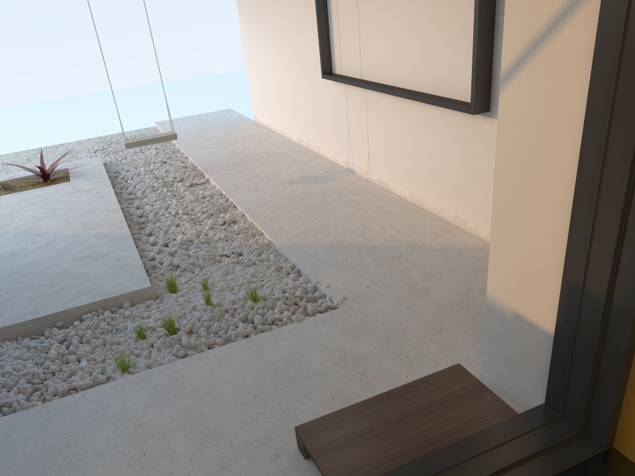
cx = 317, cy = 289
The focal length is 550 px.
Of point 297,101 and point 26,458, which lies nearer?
point 26,458

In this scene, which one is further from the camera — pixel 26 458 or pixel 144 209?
pixel 144 209

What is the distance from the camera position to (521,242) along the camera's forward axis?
5.89 ft

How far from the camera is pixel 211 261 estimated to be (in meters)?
3.43

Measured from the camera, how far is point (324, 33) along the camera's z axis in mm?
4325

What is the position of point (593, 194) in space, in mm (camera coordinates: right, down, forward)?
(724, -249, 1439)

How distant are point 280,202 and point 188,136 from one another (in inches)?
111

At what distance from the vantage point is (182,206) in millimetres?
4438

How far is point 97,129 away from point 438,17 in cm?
946

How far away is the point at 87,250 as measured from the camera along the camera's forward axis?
3.60 meters

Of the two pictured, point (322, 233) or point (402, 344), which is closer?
point (402, 344)

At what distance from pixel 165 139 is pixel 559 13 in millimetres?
4053

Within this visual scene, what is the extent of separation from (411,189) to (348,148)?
0.97 m

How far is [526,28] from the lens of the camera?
153cm

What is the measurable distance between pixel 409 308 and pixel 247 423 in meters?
1.04

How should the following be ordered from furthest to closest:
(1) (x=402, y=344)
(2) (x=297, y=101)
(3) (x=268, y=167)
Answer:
(2) (x=297, y=101) > (3) (x=268, y=167) > (1) (x=402, y=344)

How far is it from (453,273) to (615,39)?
1797mm

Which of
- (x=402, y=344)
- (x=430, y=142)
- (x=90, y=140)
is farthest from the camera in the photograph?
(x=90, y=140)

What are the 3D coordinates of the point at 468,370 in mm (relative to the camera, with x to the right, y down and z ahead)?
(623, 335, 2259)

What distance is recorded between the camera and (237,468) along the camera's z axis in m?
1.92

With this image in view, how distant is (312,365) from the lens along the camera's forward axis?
7.84 ft

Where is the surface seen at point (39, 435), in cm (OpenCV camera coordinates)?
(-110, 58, 217)

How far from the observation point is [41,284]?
3.22 meters
